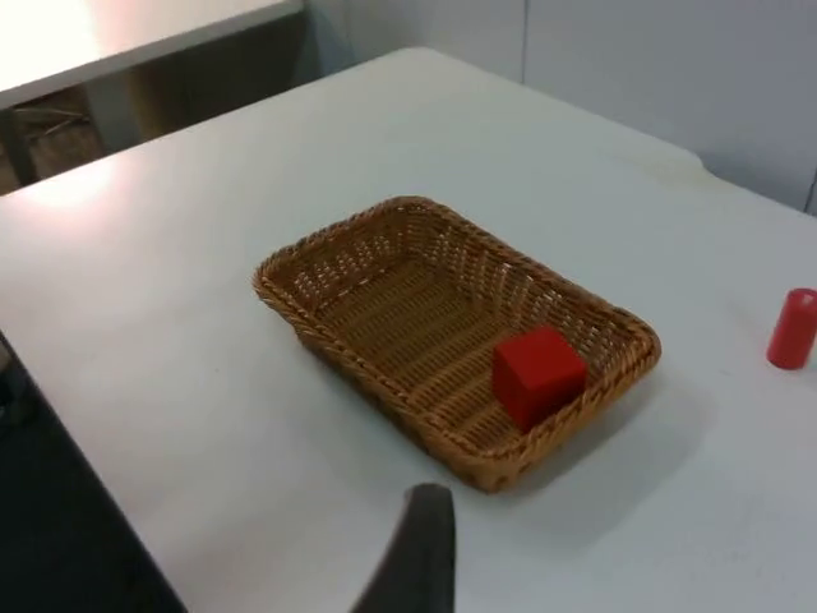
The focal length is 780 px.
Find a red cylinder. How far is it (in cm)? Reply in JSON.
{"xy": [792, 327], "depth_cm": 58.6}
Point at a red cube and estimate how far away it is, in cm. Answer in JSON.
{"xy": [539, 373], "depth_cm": 51.8}
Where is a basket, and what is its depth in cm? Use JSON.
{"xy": [321, 273], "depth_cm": 67.1}
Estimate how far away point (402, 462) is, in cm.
55.1
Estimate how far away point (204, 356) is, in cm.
65.0
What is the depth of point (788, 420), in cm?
56.6
